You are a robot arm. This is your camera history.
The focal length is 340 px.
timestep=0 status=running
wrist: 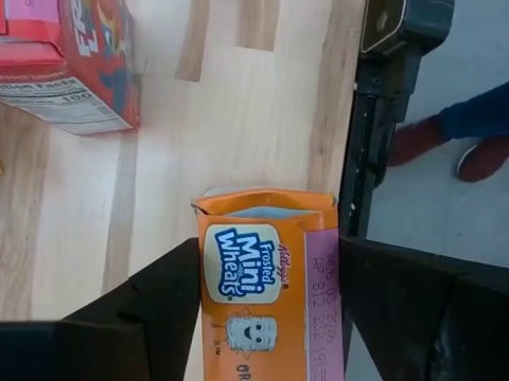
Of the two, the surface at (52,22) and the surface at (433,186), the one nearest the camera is the surface at (52,22).
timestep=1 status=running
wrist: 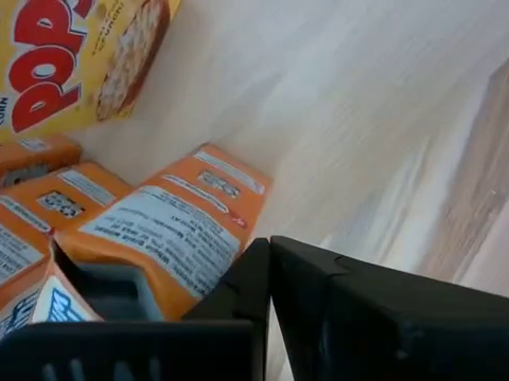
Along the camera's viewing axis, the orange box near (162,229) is 10 cm out.
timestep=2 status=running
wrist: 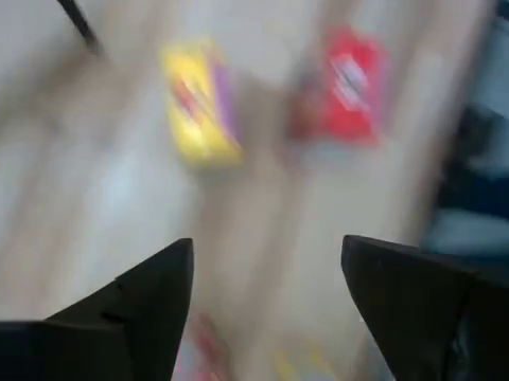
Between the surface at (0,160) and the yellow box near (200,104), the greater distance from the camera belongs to the surface at (0,160).
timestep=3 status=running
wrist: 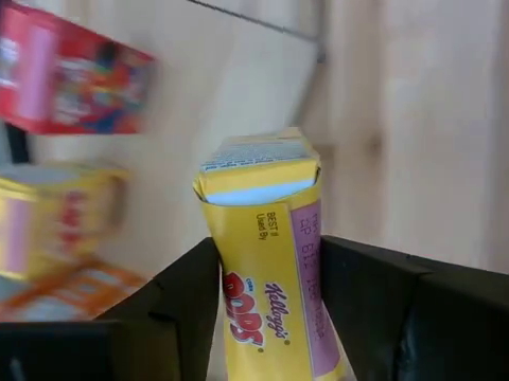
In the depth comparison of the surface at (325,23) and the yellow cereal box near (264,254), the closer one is the yellow cereal box near (264,254).
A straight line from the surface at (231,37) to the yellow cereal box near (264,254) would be 25 cm long.
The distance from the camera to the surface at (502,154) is 31 cm.
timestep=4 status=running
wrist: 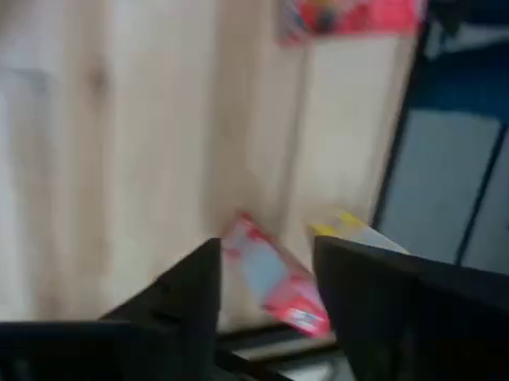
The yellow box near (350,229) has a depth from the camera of 41 cm.
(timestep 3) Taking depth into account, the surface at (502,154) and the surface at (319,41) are 19 cm apart.
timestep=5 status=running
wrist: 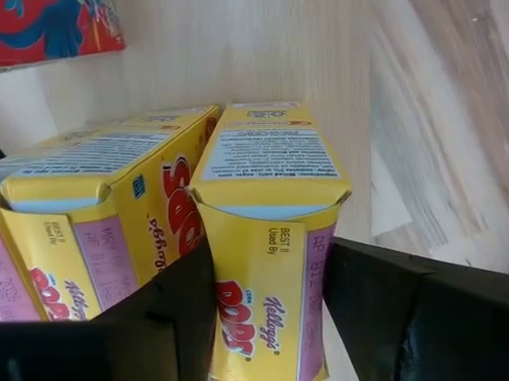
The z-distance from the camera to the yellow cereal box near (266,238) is 8 cm.
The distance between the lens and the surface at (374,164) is 25 cm.
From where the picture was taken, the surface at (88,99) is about 21 cm away.
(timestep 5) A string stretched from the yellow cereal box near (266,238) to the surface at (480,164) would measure 22 cm.
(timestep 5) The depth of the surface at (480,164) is 24 cm.
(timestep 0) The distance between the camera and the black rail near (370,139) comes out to 22 cm.
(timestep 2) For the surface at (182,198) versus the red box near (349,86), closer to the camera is the red box near (349,86).
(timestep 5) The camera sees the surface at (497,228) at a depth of 26 cm.
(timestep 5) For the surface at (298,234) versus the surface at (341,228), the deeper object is the surface at (341,228).
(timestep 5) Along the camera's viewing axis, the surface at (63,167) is 10 cm out.
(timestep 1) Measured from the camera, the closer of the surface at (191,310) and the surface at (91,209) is the surface at (191,310).
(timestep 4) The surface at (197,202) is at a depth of 35 cm.
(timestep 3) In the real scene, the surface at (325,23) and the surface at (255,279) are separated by 29 cm, point to point.
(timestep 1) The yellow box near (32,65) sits 10 cm from the camera.
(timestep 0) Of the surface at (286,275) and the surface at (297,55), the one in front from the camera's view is the surface at (286,275).
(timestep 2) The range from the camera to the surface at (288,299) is 36 cm.
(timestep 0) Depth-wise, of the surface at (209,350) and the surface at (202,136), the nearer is the surface at (209,350).
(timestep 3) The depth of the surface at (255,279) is 10 cm.
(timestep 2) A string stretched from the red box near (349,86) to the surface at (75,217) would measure 27 cm.
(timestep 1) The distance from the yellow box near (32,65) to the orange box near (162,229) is 7 cm.
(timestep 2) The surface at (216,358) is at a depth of 34 cm.
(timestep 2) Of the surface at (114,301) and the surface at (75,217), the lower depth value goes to the surface at (114,301).
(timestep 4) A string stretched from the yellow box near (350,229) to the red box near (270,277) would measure 16 cm.
